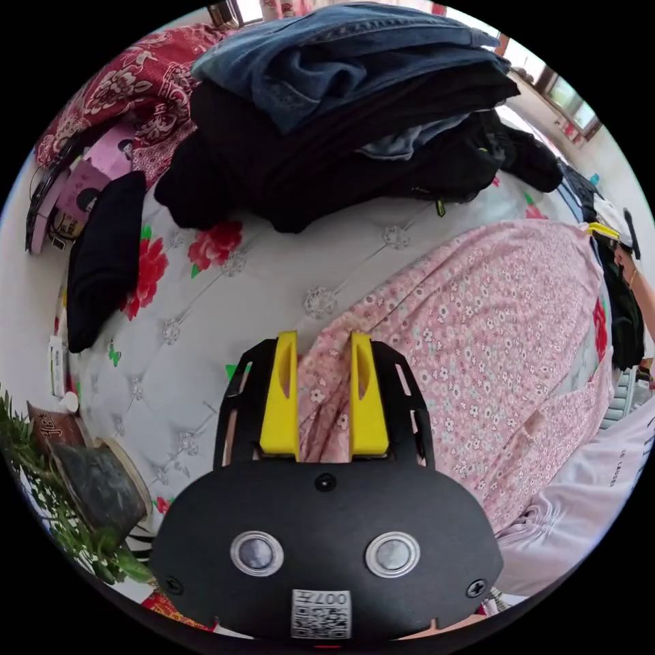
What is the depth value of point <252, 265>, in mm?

184

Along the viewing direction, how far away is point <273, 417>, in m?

0.069

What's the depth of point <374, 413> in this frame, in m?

0.072

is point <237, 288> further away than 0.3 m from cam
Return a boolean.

false

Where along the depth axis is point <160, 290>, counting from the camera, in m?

0.186

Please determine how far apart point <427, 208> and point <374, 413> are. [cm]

23.8

